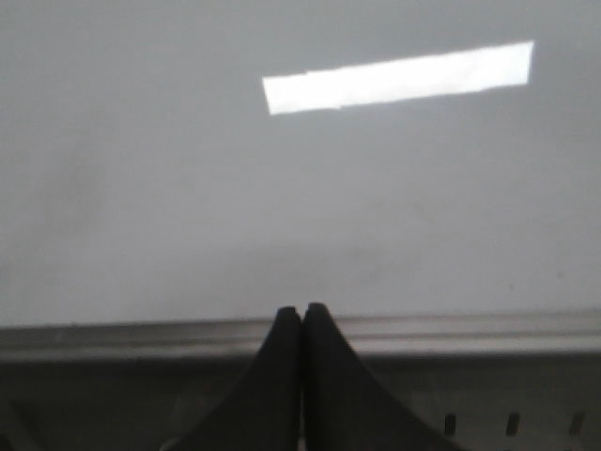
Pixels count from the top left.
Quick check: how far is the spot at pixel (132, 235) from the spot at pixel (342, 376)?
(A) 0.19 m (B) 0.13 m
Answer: A
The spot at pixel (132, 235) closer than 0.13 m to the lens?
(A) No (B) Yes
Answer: A
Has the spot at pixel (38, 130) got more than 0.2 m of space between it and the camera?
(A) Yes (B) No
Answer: A
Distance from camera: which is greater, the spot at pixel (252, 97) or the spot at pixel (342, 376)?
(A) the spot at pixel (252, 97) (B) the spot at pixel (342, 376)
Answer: A
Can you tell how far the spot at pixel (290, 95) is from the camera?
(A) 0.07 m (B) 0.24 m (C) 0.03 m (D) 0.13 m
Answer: B
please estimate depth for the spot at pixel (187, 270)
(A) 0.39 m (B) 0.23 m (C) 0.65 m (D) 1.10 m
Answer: B
